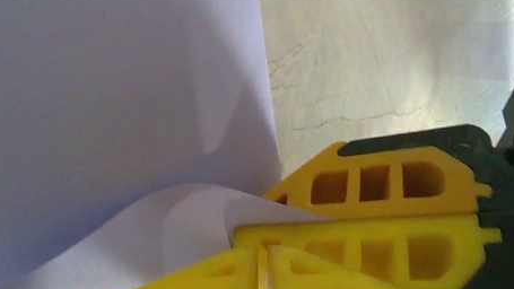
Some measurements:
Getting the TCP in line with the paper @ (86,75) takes 1.4in left and 1.5in up.
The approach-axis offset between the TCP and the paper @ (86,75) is 0.7in.
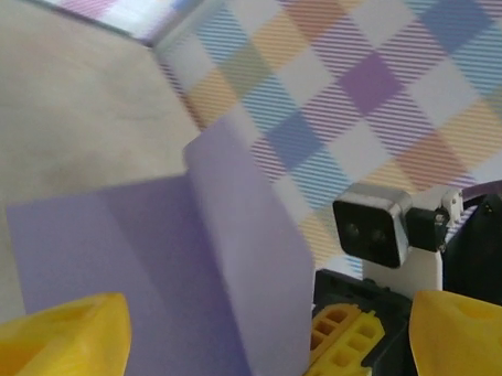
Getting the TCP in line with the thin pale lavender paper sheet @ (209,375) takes 1.0in left and 3.8in down.
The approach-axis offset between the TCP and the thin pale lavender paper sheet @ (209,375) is 2.2in.
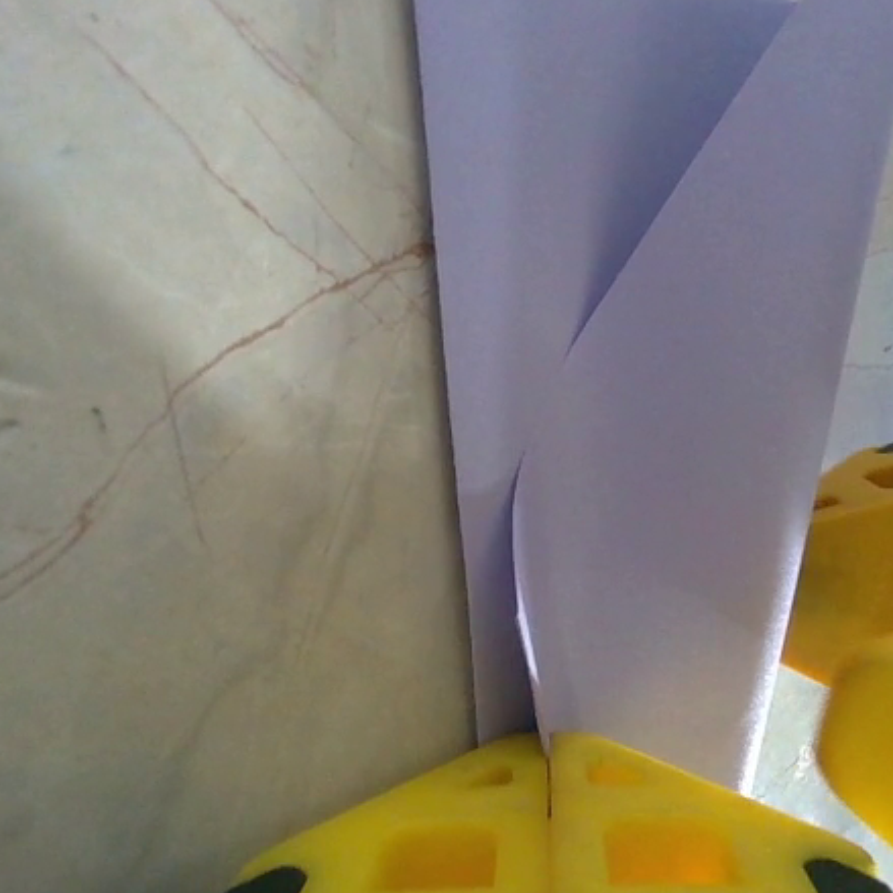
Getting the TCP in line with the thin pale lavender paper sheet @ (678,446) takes 0.6in right and 1.4in up.
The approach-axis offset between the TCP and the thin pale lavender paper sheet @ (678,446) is 0.6in.
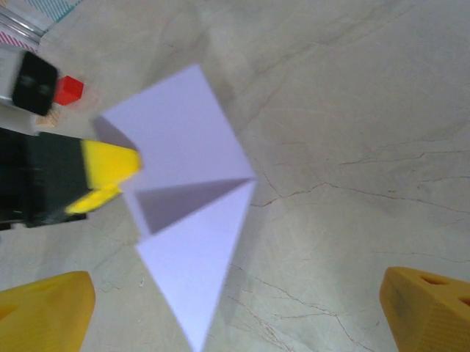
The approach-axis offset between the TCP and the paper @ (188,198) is 4.3in.
